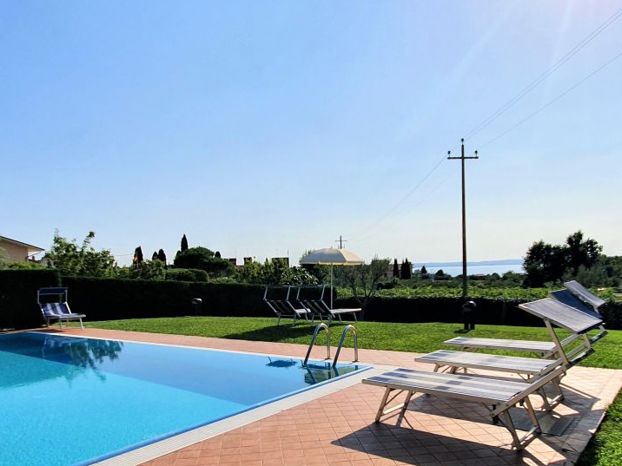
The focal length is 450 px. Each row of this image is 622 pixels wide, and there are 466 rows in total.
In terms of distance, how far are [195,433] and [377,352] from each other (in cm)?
535

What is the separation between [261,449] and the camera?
4.25m

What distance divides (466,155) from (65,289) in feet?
57.0

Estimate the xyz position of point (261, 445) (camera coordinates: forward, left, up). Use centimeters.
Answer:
(433, 51, -215)

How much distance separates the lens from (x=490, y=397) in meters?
3.92

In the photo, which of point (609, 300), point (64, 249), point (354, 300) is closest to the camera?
point (609, 300)

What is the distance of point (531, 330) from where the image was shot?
1239cm

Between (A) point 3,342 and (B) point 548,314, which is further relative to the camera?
(A) point 3,342

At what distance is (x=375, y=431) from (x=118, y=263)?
24.1 meters

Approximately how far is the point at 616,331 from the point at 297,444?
537 inches

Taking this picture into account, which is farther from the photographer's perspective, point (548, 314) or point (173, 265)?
point (173, 265)

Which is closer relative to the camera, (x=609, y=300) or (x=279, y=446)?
(x=279, y=446)

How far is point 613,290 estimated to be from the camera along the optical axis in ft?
55.4

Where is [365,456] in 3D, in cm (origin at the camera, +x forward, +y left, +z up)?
(400, -49, -208)

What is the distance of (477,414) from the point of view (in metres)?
5.14

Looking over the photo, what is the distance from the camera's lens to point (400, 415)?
4.94m

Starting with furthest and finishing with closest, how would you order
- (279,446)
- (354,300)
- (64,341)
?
(354,300) → (64,341) → (279,446)

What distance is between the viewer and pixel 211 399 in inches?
275

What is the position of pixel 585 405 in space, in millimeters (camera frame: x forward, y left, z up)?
(5322, -3294, -2107)

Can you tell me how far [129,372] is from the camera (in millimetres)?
8939

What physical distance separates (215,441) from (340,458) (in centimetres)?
136

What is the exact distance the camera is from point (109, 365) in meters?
9.59

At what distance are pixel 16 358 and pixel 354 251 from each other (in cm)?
1001
